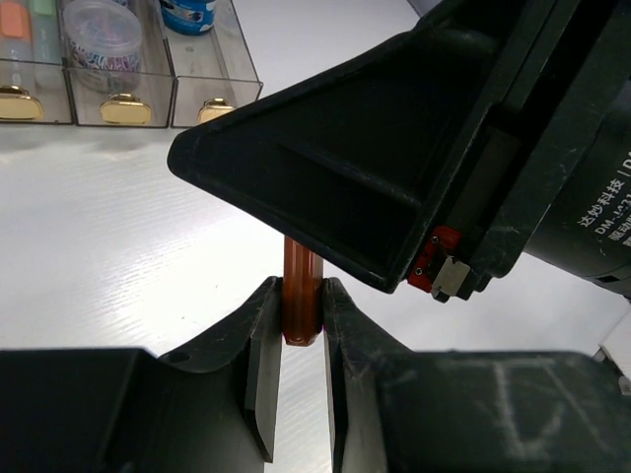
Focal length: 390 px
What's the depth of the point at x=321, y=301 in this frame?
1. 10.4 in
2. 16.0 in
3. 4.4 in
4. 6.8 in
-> 3
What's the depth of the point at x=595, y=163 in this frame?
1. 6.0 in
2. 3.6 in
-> 2
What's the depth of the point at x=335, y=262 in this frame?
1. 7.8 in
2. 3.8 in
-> 2
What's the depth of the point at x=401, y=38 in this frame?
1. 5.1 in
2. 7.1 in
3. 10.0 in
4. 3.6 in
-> 4
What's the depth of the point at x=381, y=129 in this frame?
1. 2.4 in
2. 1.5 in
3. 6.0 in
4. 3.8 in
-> 4
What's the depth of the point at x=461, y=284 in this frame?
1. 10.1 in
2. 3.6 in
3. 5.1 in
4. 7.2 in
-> 2
